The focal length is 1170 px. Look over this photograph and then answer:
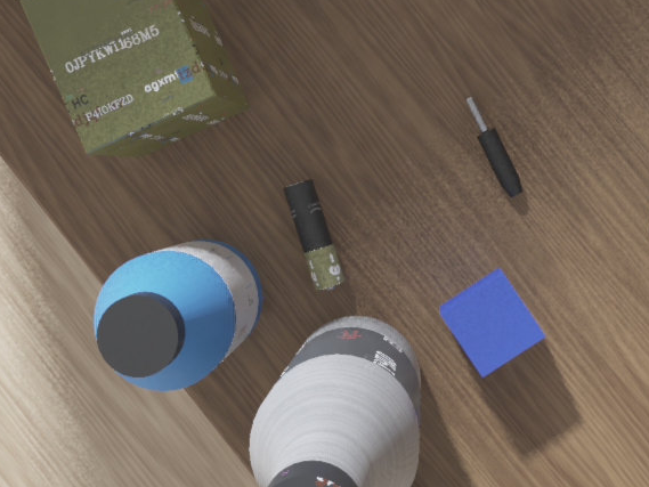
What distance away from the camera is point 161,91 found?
461mm

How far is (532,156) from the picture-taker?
0.54m

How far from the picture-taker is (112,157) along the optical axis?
55.6 cm

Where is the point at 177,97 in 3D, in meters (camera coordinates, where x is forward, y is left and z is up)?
(0.461, 0.058, 0.057)

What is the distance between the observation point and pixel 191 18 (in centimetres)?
48.1

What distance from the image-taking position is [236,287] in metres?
0.49

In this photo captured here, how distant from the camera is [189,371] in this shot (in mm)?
456

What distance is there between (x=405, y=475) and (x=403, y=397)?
29 mm

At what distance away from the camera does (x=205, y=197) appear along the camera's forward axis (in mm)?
554

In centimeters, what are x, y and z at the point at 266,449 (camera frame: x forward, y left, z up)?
(39.3, 1.9, -6.9)

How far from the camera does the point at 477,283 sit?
0.54 meters

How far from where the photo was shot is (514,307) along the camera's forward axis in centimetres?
51.2

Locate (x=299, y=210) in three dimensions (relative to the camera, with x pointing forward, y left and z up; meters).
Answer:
(0.536, 0.011, 0.015)

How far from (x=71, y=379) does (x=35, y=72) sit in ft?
2.26
